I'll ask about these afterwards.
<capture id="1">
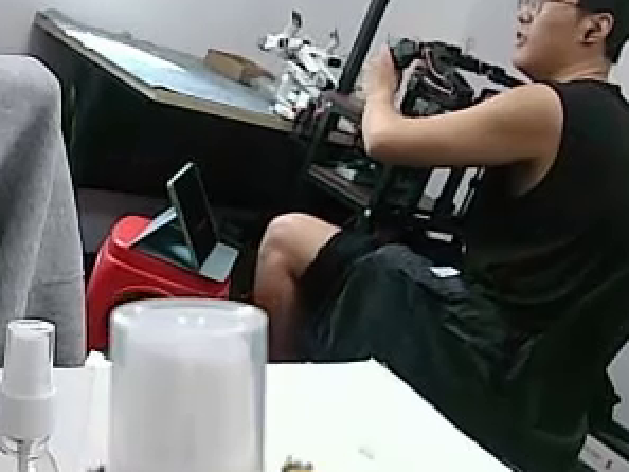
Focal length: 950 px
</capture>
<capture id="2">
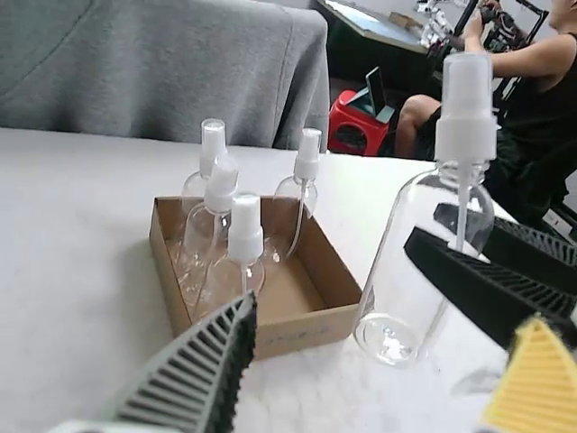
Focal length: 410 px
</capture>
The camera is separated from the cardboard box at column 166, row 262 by 0.34 meters.
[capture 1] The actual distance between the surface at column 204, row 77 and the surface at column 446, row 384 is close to 1.12 meters.
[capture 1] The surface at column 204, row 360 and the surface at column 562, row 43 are 1.69 meters apart.
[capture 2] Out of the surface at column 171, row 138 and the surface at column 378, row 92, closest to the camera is the surface at column 171, row 138.
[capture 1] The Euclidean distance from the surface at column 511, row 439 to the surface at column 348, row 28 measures 1.68 meters.
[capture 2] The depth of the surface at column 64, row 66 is 0.46 meters.
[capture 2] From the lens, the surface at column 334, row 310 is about 0.33 meters away.
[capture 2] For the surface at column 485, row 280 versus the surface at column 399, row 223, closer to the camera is the surface at column 485, row 280.
